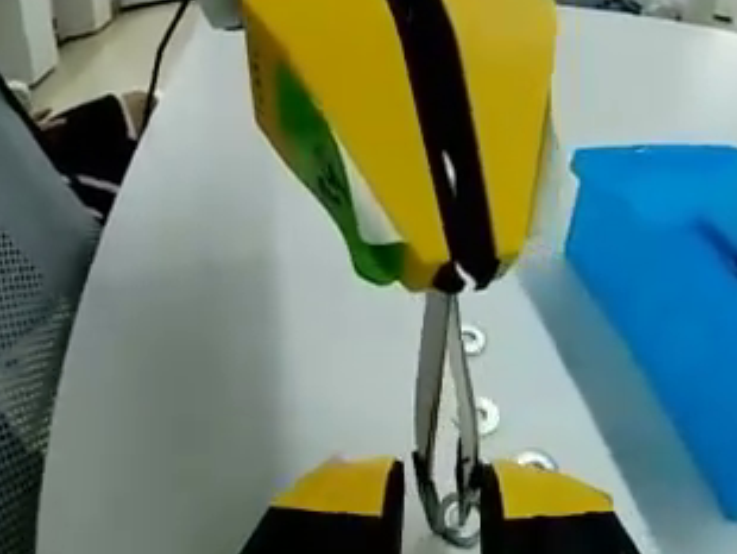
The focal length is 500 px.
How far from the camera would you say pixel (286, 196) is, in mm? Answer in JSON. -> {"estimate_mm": 268}
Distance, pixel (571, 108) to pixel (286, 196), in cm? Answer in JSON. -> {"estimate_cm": 24.0}
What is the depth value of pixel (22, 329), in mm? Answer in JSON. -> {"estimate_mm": 204}
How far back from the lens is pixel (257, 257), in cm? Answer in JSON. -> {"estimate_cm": 23.2}
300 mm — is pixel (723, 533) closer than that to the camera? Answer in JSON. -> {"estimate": true}
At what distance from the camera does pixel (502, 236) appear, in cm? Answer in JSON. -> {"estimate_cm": 6.3}
